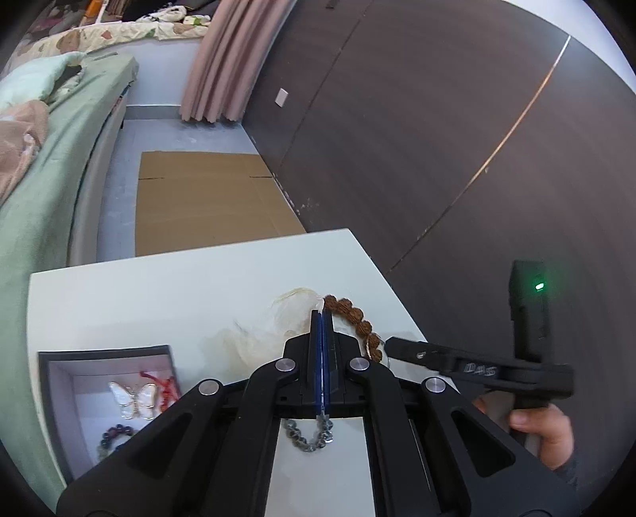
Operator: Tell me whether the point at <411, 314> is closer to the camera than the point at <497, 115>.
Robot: No.
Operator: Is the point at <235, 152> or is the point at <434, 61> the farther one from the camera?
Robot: point at <235, 152>
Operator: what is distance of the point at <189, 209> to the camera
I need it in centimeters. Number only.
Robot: 85.2
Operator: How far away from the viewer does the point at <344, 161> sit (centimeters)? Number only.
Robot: 85.3
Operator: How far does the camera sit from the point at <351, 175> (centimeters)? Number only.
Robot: 83.6
